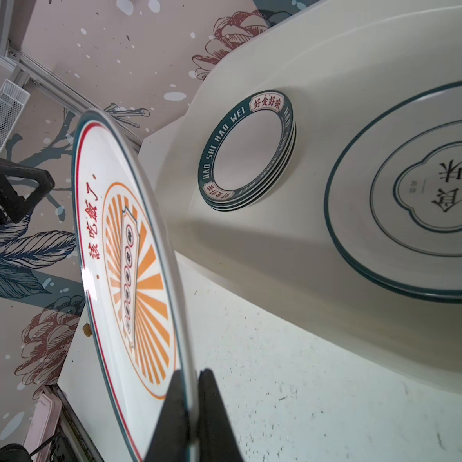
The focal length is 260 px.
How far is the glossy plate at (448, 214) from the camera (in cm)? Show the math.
Actual size ≈ 18.2 cm
Opposite edges: (447, 85), (447, 301)
Size in the image = 301 - 85 = 216 px
Distance from the camera = focal length · actual size / size in the image = 260 · 18.2 / 216 = 21.9 cm
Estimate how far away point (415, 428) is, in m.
0.198
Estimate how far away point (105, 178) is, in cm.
14.5
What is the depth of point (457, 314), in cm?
19.9
